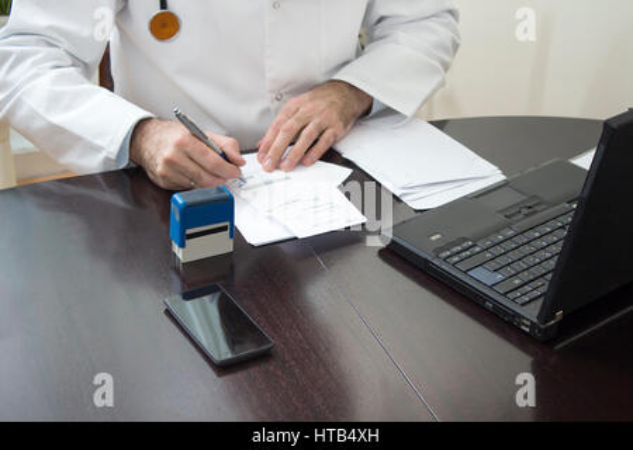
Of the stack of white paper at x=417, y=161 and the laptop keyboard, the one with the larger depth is the stack of white paper.
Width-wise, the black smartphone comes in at six centimetres.
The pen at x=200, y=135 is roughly one centimetre across.
